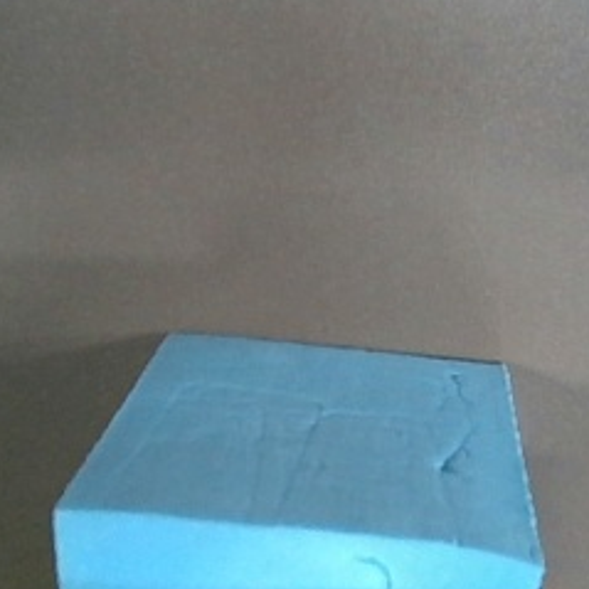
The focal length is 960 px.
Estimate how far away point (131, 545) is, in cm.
11.5
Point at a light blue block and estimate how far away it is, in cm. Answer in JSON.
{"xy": [301, 568], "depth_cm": 11.5}
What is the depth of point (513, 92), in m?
0.159
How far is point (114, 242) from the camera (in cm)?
16.4
